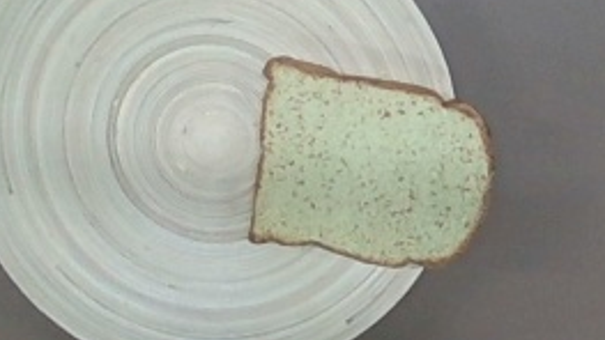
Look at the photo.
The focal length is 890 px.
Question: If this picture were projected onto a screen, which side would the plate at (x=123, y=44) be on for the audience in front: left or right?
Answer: left

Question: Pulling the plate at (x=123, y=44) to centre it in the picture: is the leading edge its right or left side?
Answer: right

